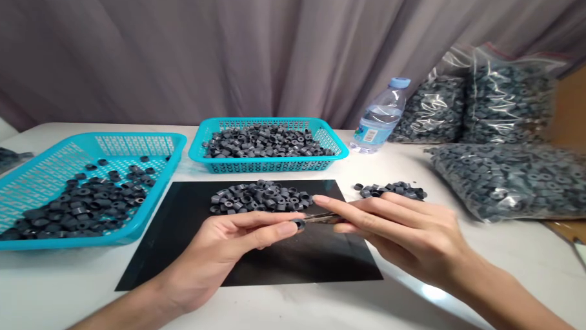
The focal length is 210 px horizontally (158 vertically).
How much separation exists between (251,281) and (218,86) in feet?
1.61

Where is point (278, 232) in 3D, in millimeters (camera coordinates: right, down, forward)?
(-13, 80, 178)

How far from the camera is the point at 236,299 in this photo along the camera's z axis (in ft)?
0.67

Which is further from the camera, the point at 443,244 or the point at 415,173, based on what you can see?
the point at 415,173

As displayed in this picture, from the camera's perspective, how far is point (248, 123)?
0.48m

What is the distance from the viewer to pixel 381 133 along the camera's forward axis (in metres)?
0.45

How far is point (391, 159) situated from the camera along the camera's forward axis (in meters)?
0.48

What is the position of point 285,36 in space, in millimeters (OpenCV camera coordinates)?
(-17, -326, 409)

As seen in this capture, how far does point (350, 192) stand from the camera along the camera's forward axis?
1.205ft

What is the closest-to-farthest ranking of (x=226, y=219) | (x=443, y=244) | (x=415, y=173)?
(x=443, y=244), (x=226, y=219), (x=415, y=173)

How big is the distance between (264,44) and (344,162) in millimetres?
340

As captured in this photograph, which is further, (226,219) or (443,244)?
(226,219)

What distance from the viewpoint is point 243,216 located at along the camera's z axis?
19.6 cm

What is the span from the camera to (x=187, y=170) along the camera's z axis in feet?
1.23

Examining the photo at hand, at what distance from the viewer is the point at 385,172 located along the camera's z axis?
0.43 m

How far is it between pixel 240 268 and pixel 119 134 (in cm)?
38.1

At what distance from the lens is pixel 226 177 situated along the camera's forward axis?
0.35 metres

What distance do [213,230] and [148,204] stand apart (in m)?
0.11

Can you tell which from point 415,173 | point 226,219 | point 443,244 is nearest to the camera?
point 443,244

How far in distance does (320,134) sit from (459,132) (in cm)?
32.8

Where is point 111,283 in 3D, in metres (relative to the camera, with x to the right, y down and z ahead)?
(-0.199, 0.172, 0.199)

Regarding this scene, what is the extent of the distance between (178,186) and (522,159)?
554mm
